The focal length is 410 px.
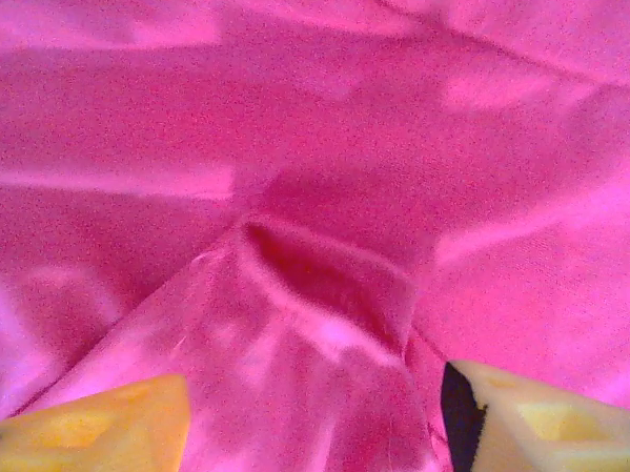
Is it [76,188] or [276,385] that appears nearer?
[76,188]

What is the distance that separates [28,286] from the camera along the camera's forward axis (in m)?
0.109

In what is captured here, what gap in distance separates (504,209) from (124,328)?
0.354ft

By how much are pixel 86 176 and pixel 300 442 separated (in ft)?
0.327

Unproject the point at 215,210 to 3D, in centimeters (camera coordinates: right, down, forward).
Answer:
(-2.6, -0.6, 10.5)

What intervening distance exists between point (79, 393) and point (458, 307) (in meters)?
0.111

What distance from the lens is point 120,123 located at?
0.098 meters

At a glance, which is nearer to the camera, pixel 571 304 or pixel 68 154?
pixel 68 154

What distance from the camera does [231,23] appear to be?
0.303 feet

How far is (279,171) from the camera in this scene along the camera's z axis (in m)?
0.103

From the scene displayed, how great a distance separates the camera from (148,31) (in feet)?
0.301

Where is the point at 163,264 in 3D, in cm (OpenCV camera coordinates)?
(-4.0, 0.8, 10.9)

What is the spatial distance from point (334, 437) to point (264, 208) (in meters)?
0.077

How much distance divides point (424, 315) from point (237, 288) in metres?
0.053

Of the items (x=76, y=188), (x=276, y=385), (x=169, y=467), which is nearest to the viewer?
(x=169, y=467)

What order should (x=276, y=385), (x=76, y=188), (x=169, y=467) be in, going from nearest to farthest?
(x=169, y=467) < (x=76, y=188) < (x=276, y=385)

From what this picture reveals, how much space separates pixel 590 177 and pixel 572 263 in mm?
24

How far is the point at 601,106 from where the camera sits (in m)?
0.103

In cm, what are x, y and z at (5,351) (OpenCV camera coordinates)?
(-8.8, 3.3, 11.5)

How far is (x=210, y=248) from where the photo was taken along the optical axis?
0.356 ft

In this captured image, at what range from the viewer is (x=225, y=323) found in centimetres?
11.6

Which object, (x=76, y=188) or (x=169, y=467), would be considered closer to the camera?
(x=169, y=467)

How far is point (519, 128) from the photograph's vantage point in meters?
0.103
